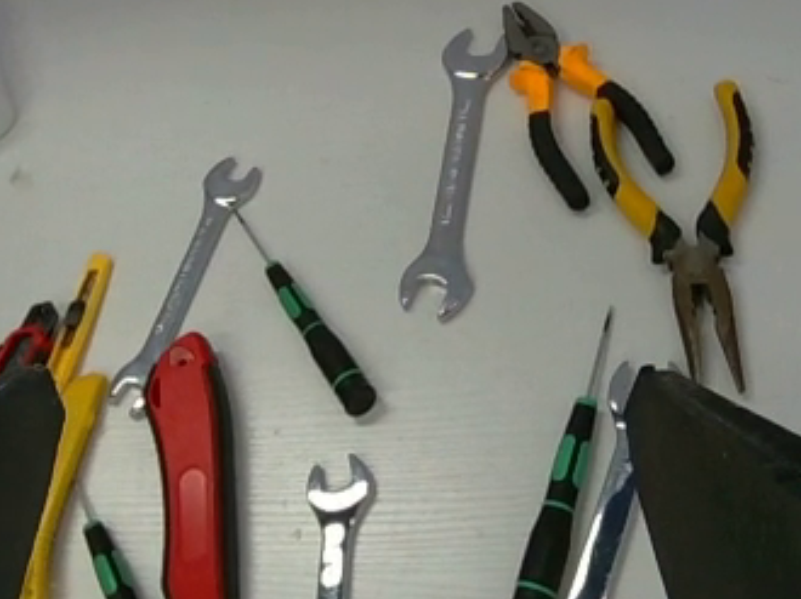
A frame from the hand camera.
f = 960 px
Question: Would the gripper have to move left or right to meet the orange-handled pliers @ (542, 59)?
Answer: Right

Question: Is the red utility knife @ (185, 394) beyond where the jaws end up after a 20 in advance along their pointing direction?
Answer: No

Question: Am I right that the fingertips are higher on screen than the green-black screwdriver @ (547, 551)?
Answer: Yes

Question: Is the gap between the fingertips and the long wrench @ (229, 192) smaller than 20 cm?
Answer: No

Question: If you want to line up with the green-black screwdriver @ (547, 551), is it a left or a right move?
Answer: Right

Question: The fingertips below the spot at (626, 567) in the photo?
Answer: No

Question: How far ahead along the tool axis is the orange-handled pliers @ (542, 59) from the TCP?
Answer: 33.2 cm

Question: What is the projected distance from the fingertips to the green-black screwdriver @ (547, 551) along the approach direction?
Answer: 7.6 cm

